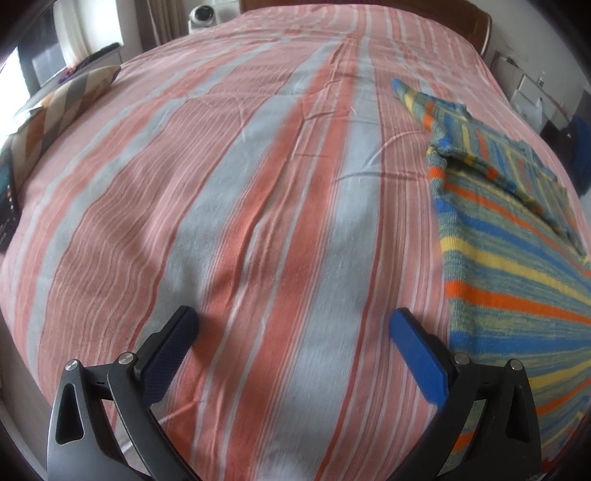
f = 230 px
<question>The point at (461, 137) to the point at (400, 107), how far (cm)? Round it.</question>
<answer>around 8 centimetres</answer>
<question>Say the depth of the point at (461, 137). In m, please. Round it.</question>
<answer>around 0.18 metres</answer>
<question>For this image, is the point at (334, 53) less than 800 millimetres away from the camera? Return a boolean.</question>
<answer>true</answer>
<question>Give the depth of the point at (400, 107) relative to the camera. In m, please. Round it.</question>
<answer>around 0.20 metres</answer>
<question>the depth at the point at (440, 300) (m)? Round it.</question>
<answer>around 0.10 metres</answer>
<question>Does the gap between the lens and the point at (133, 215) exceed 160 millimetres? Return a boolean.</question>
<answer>false</answer>
